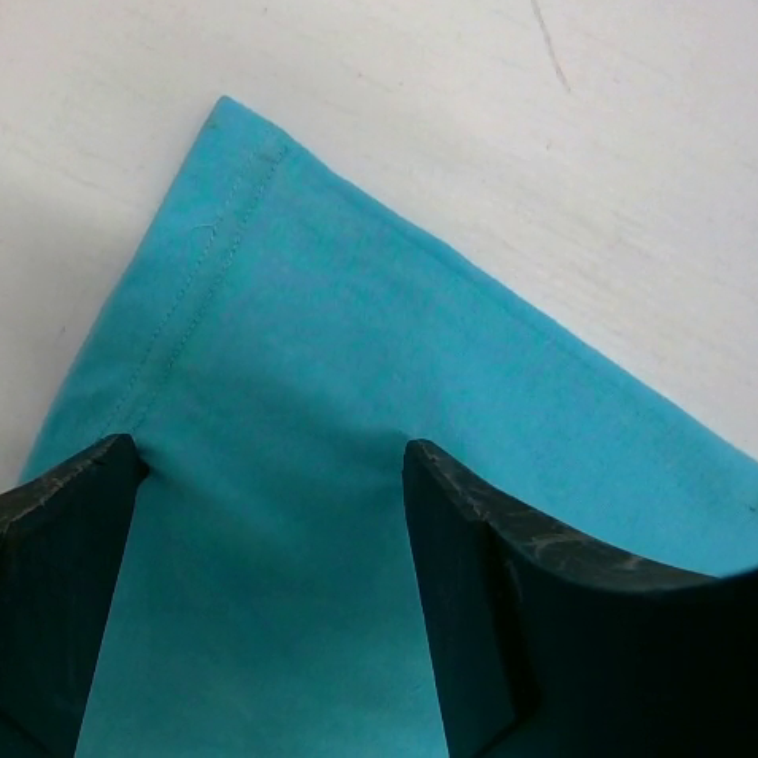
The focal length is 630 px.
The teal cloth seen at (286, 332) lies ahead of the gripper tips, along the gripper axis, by 2.6 centimeters.
